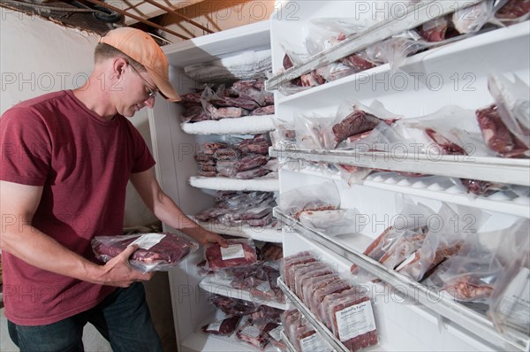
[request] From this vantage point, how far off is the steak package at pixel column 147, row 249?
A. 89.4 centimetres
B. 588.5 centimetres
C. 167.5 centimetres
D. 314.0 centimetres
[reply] A
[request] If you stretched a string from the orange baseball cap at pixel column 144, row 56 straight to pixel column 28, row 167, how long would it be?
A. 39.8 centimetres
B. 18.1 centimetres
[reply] A
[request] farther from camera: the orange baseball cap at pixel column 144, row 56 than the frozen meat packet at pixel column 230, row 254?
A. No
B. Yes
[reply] A
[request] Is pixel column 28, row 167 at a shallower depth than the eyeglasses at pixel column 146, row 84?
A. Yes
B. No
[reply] A
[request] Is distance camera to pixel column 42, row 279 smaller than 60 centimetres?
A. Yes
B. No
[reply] B
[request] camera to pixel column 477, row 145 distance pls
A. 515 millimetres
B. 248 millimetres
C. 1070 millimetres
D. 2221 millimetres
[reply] A
